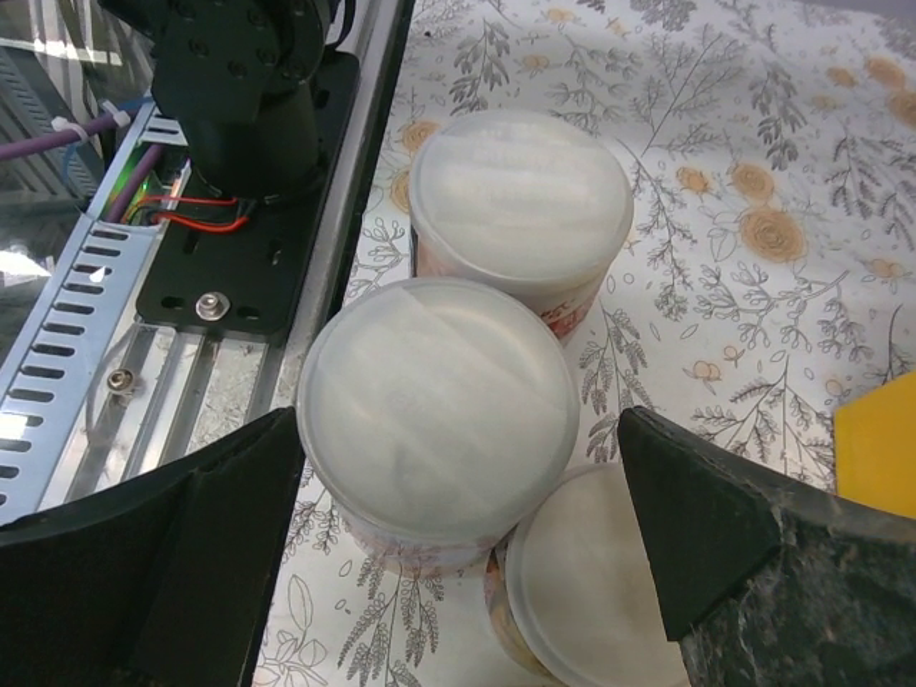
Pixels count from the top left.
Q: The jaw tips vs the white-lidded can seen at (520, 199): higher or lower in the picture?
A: lower
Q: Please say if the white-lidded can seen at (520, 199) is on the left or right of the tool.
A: right
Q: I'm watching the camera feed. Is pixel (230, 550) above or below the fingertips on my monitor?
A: below
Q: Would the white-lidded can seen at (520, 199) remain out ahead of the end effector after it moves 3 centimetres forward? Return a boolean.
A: true
